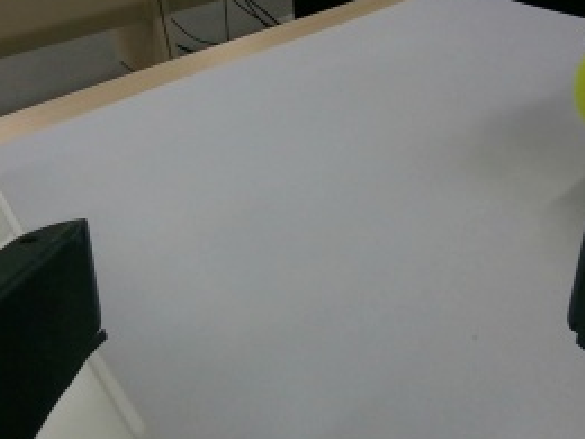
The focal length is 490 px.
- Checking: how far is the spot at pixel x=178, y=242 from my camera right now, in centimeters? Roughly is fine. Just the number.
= 30
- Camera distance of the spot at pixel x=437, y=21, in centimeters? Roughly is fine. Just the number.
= 57
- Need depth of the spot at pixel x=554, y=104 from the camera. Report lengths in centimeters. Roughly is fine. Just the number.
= 41
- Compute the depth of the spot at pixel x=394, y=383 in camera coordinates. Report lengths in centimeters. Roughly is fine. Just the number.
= 22
